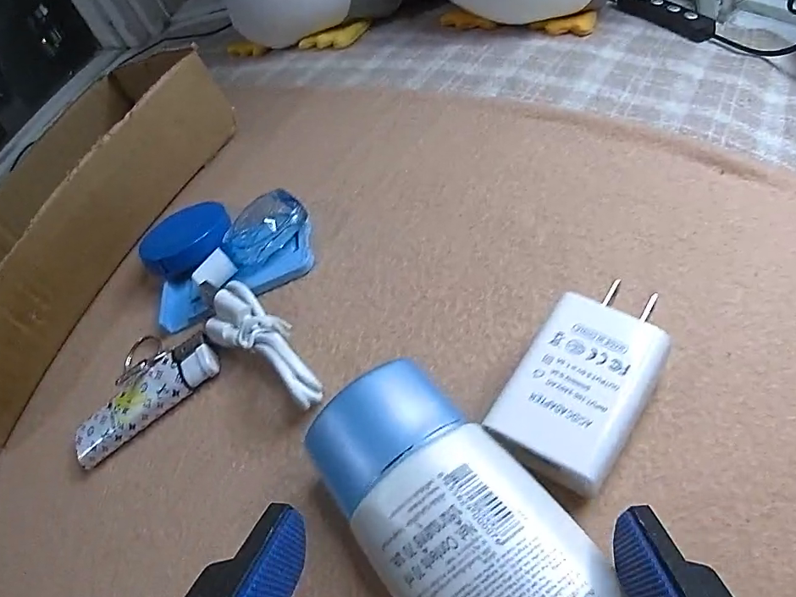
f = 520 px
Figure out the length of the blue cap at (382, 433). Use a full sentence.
The estimate for the length of the blue cap at (382, 433) is 1.5 in.
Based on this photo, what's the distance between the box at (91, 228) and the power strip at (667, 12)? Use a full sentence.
The segment joining the box at (91, 228) and the power strip at (667, 12) has a length of 13.9 in.
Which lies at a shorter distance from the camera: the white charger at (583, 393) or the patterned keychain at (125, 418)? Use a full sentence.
The white charger at (583, 393) and the patterned keychain at (125, 418) differ in depth, and the closer of them is the white charger.
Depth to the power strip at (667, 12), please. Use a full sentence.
The power strip at (667, 12) appears at a camera distance of 9.5 in.
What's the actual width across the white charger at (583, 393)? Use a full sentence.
Edge to edge, the white charger at (583, 393) spans 1.4 in.
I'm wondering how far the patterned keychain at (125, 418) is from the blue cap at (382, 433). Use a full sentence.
distance from the blue cap at (382, 433) to the patterned keychain at (125, 418) is roughly 5.1 in
